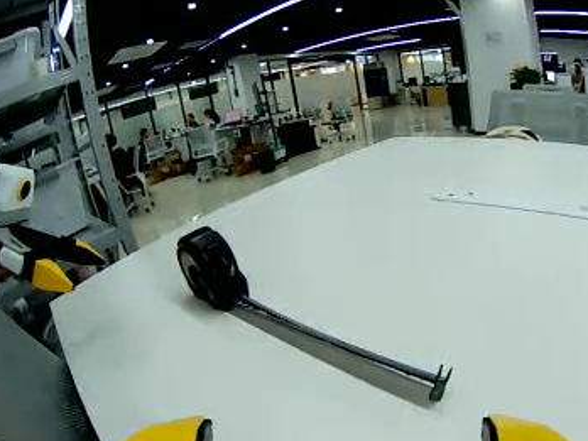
(1) Please tell me the depth of the surface at x=448, y=272 as seen from the camera.
[A] 272.0 cm
[B] 137.3 cm
[C] 69.3 cm
[D] 35.0 cm
Solution: D
(2) If you measured from the camera, how much farther would the surface at x=289, y=164 be than the surface at x=264, y=355?
[A] 303.9 cm
[B] 455.3 cm
[C] 202.9 cm
Solution: B
(3) distance from camera to the surface at x=365, y=169?
[A] 84.5 cm
[B] 136.8 cm
[C] 221.4 cm
Solution: A
